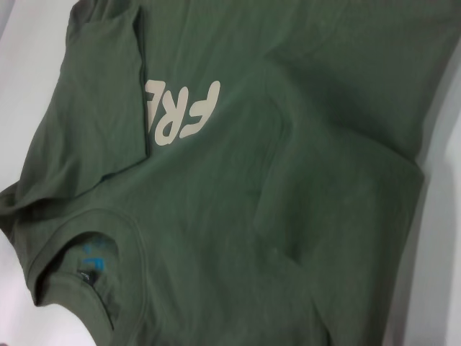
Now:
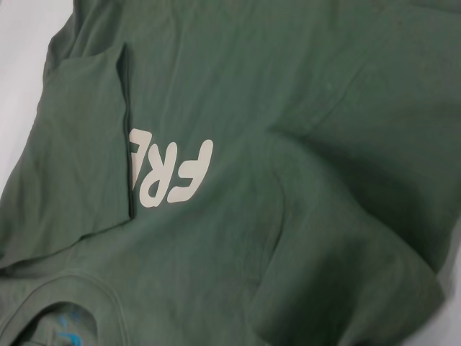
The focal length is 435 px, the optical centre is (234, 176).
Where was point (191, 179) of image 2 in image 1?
[200, 117]
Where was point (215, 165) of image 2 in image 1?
[222, 102]
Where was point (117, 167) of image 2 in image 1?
[134, 114]
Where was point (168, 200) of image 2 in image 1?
[180, 136]
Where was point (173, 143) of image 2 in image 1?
[185, 88]
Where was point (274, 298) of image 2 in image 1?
[270, 199]
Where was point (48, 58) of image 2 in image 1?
[70, 23]
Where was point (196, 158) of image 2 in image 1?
[205, 98]
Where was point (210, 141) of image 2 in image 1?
[218, 82]
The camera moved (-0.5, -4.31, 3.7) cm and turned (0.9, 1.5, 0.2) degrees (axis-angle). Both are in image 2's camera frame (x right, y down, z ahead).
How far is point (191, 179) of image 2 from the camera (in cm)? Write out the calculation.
Same point in image 1: (200, 117)
Lens distortion: small
Without the rotation = (200, 117) rotated by (-0.9, -1.5, -0.2) degrees = (188, 124)
Shift in y = 124 - 179 = -55 px
Pixels from centre = 124 - 176 = -52 px
Depth = (focal length * move down - pixels from centre * move ahead) / shift = (435 * (-4.31) - (-52) * 3.7) / (-55) = (-1874.85 - (-192.4)) / (-55) = -1682.45 / (-55) = 30.6 cm
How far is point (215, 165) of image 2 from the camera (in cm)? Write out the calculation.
Same point in image 1: (222, 102)
Lens distortion: small
Without the rotation = (222, 102) rotated by (-0.9, -1.5, -0.2) degrees = (210, 109)
Shift in y = 109 - 165 = -56 px
Pixels from centre = 109 - 176 = -67 px
Depth = (focal length * move down - pixels from centre * move ahead) / shift = (435 * (-4.31) - (-67) * 3.7) / (-56) = (-1874.85 - (-247.9)) / (-56) = -1626.95 / (-56) = 29.1 cm
